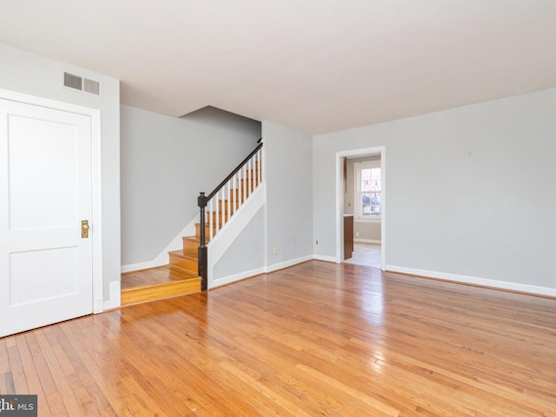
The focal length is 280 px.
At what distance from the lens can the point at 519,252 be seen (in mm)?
3711

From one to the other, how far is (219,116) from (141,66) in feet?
8.00

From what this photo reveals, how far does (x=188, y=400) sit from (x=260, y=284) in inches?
98.8

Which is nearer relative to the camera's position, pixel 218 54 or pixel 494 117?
pixel 218 54

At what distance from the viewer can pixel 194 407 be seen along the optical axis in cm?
167

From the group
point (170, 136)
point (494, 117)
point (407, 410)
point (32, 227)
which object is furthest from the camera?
point (170, 136)

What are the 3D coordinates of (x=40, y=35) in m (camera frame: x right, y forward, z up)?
(-1.97, 2.39, 1.44)

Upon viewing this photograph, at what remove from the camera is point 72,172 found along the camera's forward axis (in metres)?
2.93

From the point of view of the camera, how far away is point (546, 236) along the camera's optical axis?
3.53 meters

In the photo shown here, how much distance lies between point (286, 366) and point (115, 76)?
335cm

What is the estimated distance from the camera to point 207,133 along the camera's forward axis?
5.19 metres

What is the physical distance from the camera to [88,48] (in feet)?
8.39

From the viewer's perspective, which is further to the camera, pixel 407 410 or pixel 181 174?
pixel 181 174

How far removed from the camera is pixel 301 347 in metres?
2.36

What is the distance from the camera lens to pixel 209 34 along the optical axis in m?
2.33

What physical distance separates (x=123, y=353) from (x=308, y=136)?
4792 millimetres

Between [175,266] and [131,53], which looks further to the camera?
[175,266]

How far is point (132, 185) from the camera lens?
168 inches

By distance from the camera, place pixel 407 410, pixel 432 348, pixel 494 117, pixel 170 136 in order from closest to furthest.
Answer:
pixel 407 410 → pixel 432 348 → pixel 494 117 → pixel 170 136

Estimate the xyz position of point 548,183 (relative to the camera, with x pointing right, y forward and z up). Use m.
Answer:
(3.41, 3.50, 0.31)

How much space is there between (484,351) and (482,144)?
2966 millimetres

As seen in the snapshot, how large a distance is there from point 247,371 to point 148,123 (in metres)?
3.86

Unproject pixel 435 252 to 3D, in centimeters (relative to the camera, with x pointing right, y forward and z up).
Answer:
(248, 441, -69)
